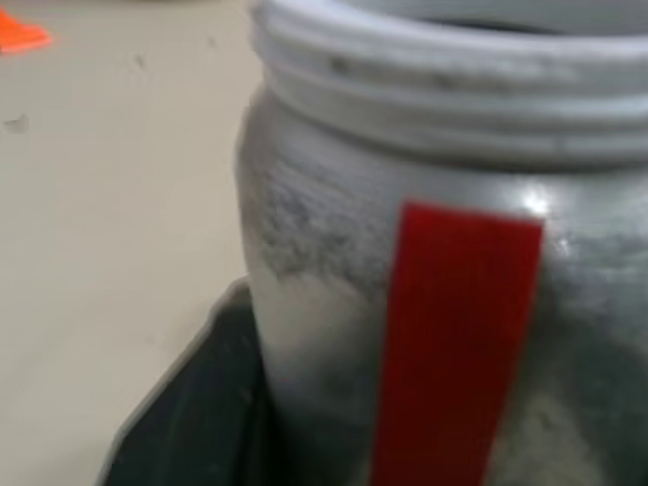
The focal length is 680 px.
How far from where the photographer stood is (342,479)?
0.205 ft

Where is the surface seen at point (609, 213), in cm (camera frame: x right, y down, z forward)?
(2.3, -0.2, 5.3)

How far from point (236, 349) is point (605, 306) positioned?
3.7cm

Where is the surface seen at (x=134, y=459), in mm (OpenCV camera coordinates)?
(-17, 19, 62)

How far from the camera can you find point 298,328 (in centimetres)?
6.1

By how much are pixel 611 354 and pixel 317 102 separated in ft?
0.105

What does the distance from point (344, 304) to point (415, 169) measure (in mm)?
13

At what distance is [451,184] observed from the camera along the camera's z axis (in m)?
0.054

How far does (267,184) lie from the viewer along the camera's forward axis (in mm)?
61

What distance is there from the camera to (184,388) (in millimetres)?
67

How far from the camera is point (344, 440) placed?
0.061 meters

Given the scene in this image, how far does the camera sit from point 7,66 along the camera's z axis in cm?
34.1

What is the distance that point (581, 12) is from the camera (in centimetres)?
6.8

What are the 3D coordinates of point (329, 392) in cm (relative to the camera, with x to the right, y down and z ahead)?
(0.1, 1.3, 6.0)

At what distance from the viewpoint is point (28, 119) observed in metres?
0.292
